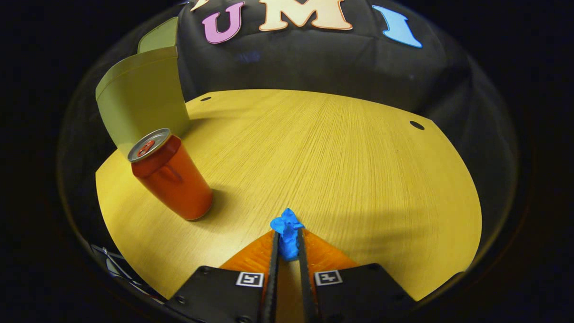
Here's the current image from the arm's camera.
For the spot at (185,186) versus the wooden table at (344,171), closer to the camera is the spot at (185,186).
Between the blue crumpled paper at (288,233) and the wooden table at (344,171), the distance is 14.5 cm.
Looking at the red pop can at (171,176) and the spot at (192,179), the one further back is the spot at (192,179).
